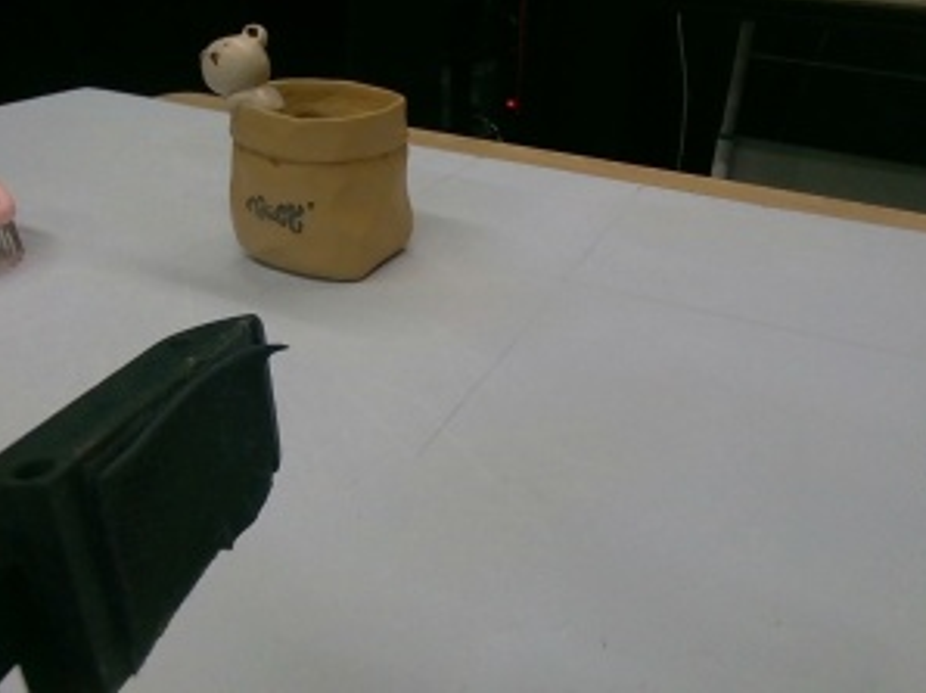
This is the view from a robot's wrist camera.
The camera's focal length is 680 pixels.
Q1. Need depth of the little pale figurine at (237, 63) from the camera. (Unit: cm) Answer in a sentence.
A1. The little pale figurine at (237, 63) sits 28 centimeters from the camera.

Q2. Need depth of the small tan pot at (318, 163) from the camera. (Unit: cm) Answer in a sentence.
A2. The small tan pot at (318, 163) sits 29 centimeters from the camera.

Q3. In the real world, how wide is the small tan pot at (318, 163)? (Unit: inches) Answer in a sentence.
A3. The small tan pot at (318, 163) has a width of 3 inches.

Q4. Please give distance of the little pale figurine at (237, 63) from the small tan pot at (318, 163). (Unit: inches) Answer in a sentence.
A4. distance from the little pale figurine at (237, 63) to the small tan pot at (318, 163) is roughly 2 inches

